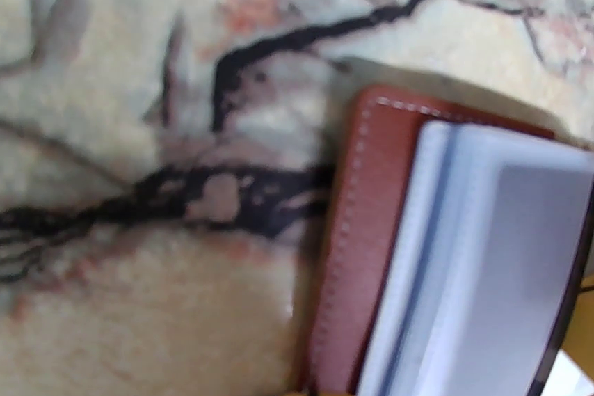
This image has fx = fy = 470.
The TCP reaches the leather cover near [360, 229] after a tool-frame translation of 14 mm right, 37 mm up and 9 mm forward.
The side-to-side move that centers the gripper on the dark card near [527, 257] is 55 mm right.
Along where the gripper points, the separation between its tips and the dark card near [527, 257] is 15 mm.
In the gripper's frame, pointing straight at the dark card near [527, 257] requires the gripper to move up.
